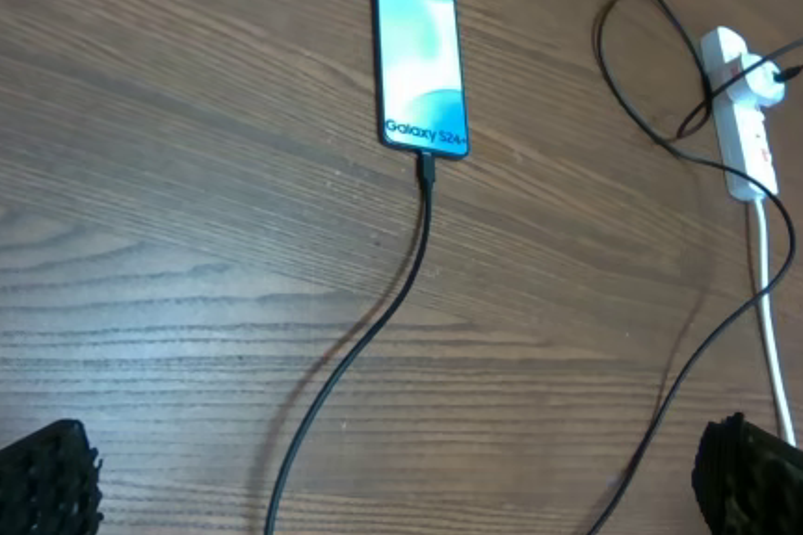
Need to know: does aligning with the phone seen at <417, 49> require a leftward move of the jaws?

Nope.

The phone seen at <417, 49> — how far ahead of the fingertips along the approach axis? Don't use digits.

Forty-one centimetres.

